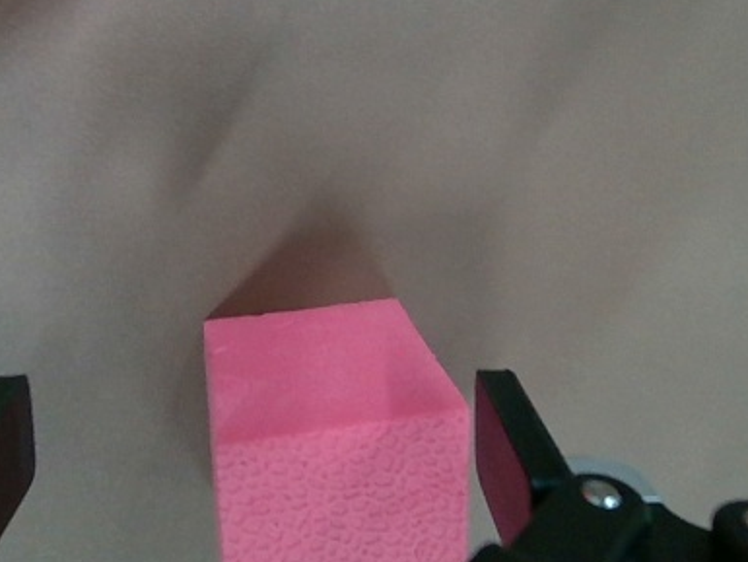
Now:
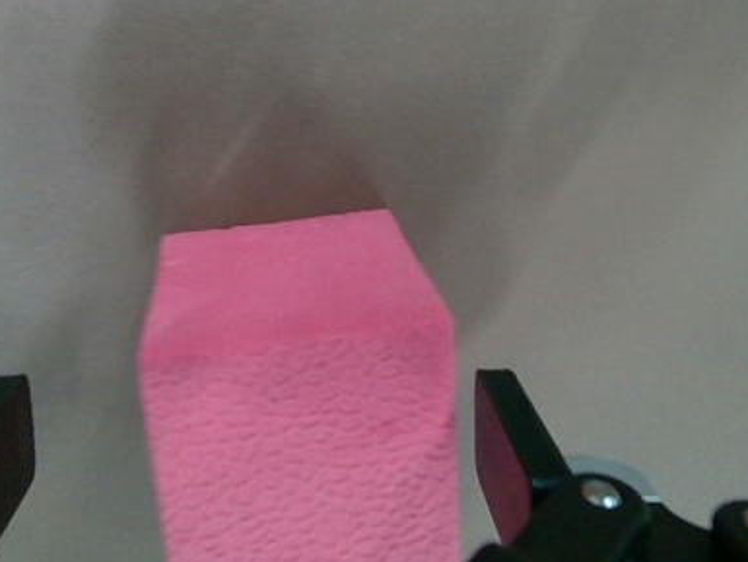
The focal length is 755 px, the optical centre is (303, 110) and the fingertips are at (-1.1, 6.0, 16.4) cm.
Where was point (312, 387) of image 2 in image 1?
[356, 464]
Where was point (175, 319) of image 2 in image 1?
[237, 407]
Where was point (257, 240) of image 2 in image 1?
[289, 327]
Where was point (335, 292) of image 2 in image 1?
[368, 382]
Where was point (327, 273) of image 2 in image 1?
[357, 362]
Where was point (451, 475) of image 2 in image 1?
[463, 534]
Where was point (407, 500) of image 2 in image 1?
[425, 557]
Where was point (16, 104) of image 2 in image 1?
[85, 207]
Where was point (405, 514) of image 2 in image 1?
out of view
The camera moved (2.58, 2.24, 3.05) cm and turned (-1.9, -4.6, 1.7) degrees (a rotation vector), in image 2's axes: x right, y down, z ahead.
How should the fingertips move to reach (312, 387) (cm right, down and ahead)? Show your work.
Same point in image 1: (356, 464)
Lens distortion: small
Corrected for the turn = (356, 464) rotated by (1.9, 4.6, -1.7) degrees = (426, 434)
Parallax in x = 426 - 312 = 114 px
Pixels from centre = 426 - 303 = 123 px
Depth = (focal length * move right - pixels from centre * move ahead) / parallax = (755 * 2.58 - 123 * 3.05) / 114 = (1947.9 - 375.15) / 114 = 1572.75 / 114 = 13.8 cm
Right of the camera = (x - centre x) * depth / focal length = (312 - 303) * 13.8 / 755 = 0.2 cm
Down from the camera = (y - centre y) * depth / focal length = (387 - 110) * 13.8 / 755 = 5.1 cm
Offset = (right, down, depth) - fingertips = (0.2, 5.1, 13.8) - (-1.1, 6.0, 16.4) = (1.3, -0.9, -2.6) cm
Between the fingers? maybe
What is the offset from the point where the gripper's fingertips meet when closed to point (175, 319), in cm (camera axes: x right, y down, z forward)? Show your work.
Same point in image 1: (237, 407)
Lens distortion: small
Corrected for the turn = (237, 407) rotated by (1.9, 4.6, -1.7) degrees = (307, 378)
Parallax in x = 307 - 175 = 132 px
Pixels from centre = 307 - 303 = 4 px
Depth = (focal length * move right - pixels from centre * move ahead) / parallax = (755 * 2.58 - 4 * 3.05) / 132 = (1947.9 - 12.2) / 132 = 1935.7 / 132 = 14.7 cm
Right of the camera = (x - centre x) * depth / focal length = (175 - 303) * 14.7 / 755 = -2.5 cm
Down from the camera = (y - centre y) * depth / focal length = (319 - 110) * 14.7 / 755 = 4.1 cm
Offset = (right, down, depth) - fingertips = (-2.5, 4.1, 14.7) - (-1.1, 6.0, 16.4) = (-1.4, -1.9, -1.7) cm
Between the fingers? no
